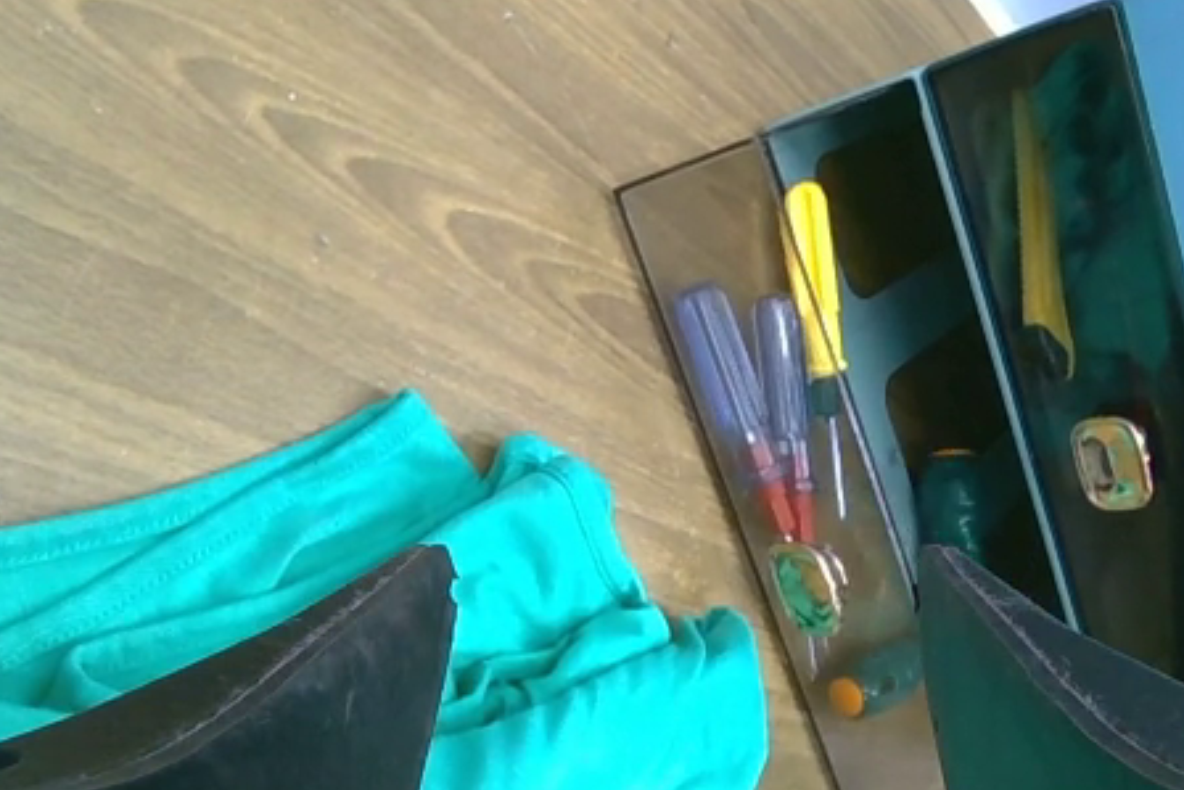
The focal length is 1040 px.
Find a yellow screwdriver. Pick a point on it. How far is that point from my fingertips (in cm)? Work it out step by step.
Where the fingertips would meet: at (678, 568), depth: about 14.9 cm
Yellow screwdriver: at (807, 233), depth: about 44.6 cm
Forward = object depth - fingertip depth = 44.6 - 14.9 = 29.7 cm
Right of the fingertips: about 4.3 cm
Down from the fingertips: about -10.7 cm
Distance = sqrt(forward^2 + right^2 + down^2) = sqrt(29.7^2 + 4.3^2 + (-10.7)^2) = 31.9 cm
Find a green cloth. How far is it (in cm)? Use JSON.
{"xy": [595, 762], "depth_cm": 28.8}
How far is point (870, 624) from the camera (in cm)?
45.7
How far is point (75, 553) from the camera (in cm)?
24.7
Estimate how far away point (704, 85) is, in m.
0.430
